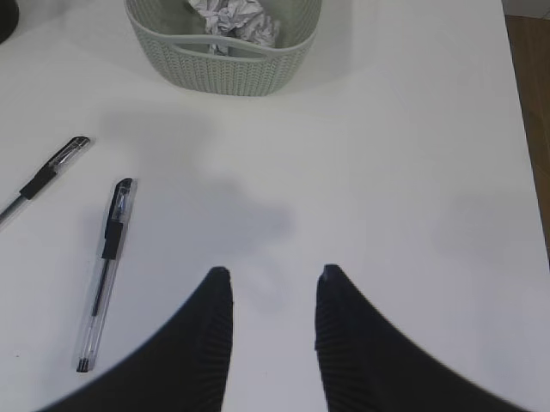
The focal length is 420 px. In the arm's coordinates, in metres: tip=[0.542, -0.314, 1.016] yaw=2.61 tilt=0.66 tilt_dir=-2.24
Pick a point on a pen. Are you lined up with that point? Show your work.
Pen: at (105, 270)
Spot straight below the gripper: (236, 285)
Offset right in the picture ≈ -0.102 m
Offset up in the picture ≈ 0.012 m
Picture right, in the arm's axes = (cos(yaw), sin(yaw)) = (cos(2.61), sin(2.61)) = (-0.862, 0.507)
Picture up, in the arm's axes = (-sin(yaw), cos(yaw)) = (-0.507, -0.862)
Move = offset right * picture right + offset up * picture up = -0.102 * (-0.862, 0.507) + 0.012 * (-0.507, -0.862) = (0.082, -0.062) m
Target = tip + move = (0.542, -0.314) + (0.082, -0.062) = (0.624, -0.376) m
Distance to move = sqrt(0.082^2 + (-0.062)^2) = 0.103 m
Lined up (within 0.02 m)? 0.103 >= 0.02, so no
